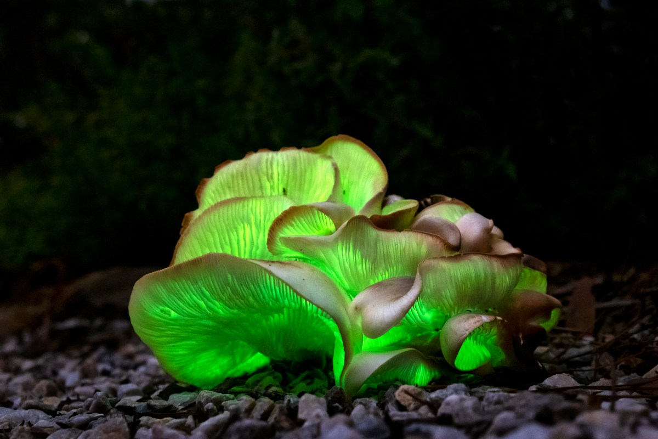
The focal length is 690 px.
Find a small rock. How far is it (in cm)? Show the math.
Location: (556, 382)
Edges: (528, 389), (577, 381)
Size in the image = sqrt((577 - 528)^2 + (389 - 381)^2) = 50 px
Real size: about 2.9 cm
Distance from the camera = focal length * real size / size in the image = 690 * 2.9 / 50 = 40.0 cm
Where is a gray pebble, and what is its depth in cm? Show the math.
Location: (460, 409)
Edges: (438, 407), (480, 411)
Size in the image = sqrt((480 - 438)^2 + (411 - 407)^2) = 42 px
Real size: about 2.0 cm
Distance from the camera = focal length * real size / size in the image = 690 * 2.0 / 42 = 32.9 cm
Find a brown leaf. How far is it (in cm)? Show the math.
Location: (582, 307)
Edges: (579, 331), (584, 277)
Size in the image = sqrt((584 - 579)^2 + (331 - 277)^2) = 54 px
Real size: about 4.5 cm
Distance from the camera = focal length * real size / size in the image = 690 * 4.5 / 54 = 57.5 cm
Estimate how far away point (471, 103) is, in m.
0.720
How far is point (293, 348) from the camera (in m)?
0.454
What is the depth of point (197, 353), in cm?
46.8
